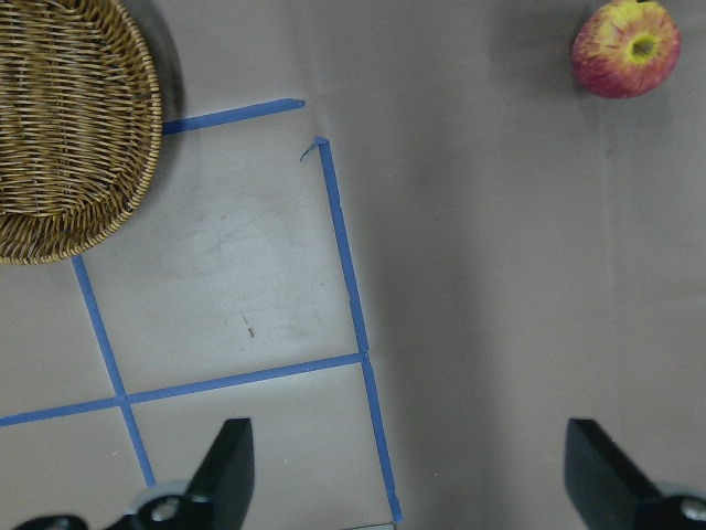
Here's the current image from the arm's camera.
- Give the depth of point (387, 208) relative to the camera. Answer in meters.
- 0.448 m
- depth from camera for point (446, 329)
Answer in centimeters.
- 47.7 cm
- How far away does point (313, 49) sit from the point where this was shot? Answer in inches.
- 16.4 in
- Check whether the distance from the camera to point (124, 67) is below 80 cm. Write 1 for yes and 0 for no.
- 1
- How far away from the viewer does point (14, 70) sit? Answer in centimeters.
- 40.8 cm
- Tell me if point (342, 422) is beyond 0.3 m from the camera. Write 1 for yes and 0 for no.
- 1
